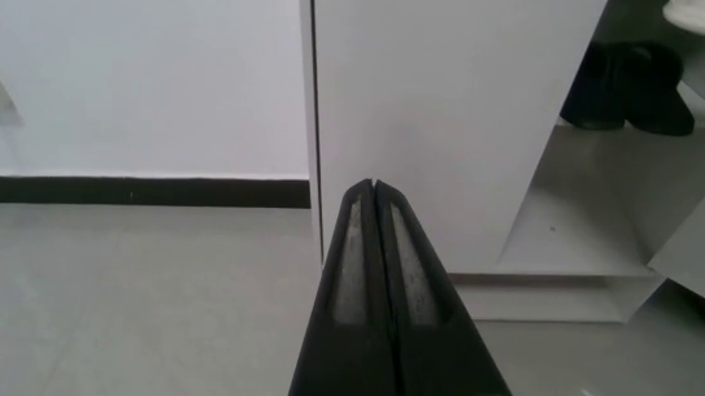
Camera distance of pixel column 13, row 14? About 26.9 inches.
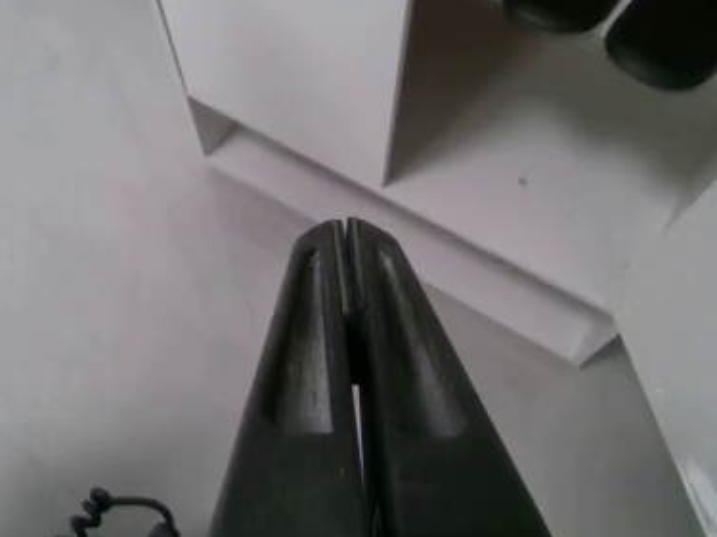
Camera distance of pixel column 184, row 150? About 36.8 inches.
